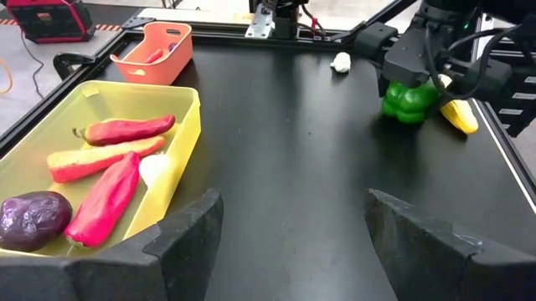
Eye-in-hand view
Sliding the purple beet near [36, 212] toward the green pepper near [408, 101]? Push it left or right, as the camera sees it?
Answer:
Right.
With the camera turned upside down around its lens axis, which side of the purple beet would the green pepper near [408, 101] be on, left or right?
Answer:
Left.
